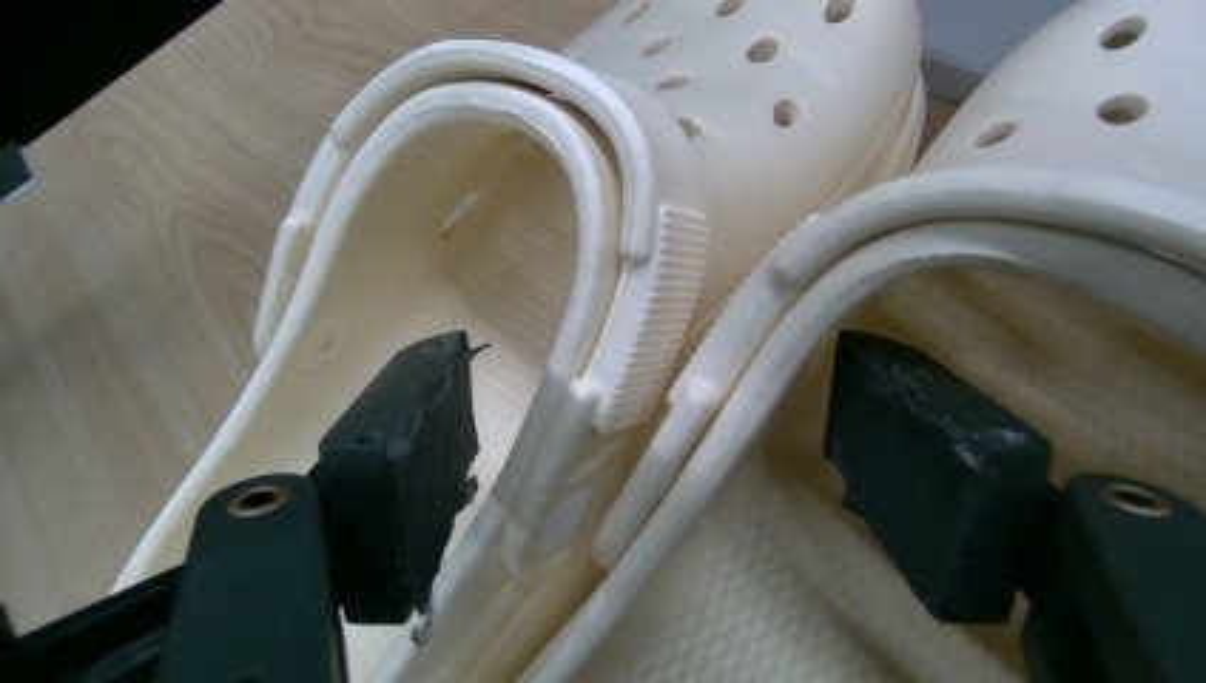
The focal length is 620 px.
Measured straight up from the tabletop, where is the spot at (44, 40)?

about 0.6 inches

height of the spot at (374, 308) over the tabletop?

about 1.6 inches

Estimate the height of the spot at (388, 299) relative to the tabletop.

about 1.5 inches

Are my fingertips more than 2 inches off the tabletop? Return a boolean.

true

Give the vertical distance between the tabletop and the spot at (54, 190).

about 0.0 inches

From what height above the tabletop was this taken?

about 6.4 inches

